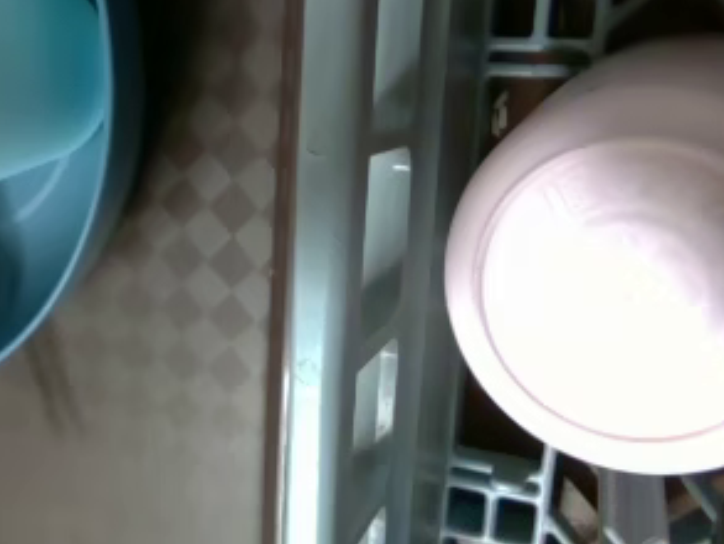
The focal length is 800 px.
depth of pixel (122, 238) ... 25.7 centimetres.
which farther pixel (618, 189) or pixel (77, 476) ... Pixel (77, 476).
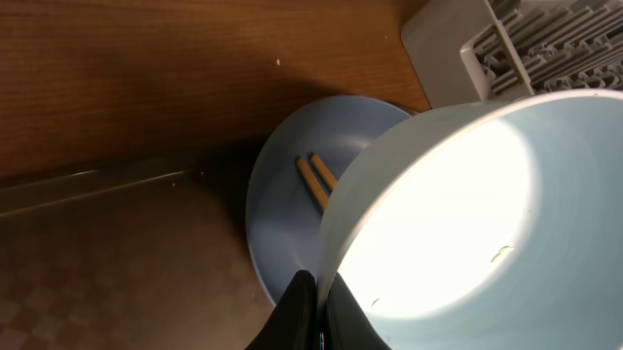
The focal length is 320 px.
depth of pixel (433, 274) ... 14.2 centimetres.
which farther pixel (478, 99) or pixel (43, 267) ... Pixel (478, 99).
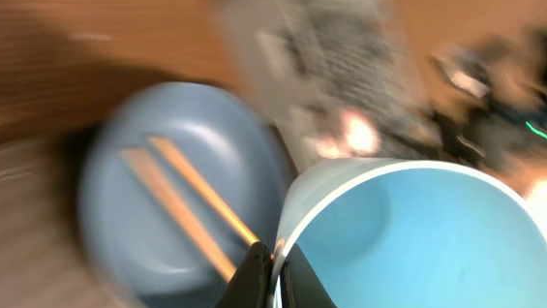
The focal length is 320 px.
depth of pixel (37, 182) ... 20.9 centimetres.
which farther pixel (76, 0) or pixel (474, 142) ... Pixel (474, 142).
